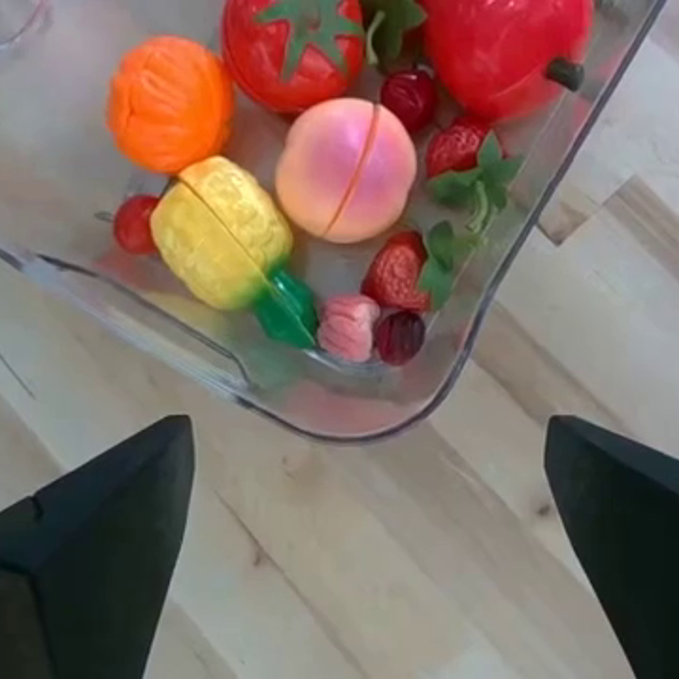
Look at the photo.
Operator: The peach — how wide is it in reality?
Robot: 4.8 cm
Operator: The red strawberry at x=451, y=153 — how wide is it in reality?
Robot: 1.8 cm
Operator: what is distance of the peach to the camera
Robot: 21.8 cm
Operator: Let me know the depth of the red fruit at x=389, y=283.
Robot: 23.1 cm
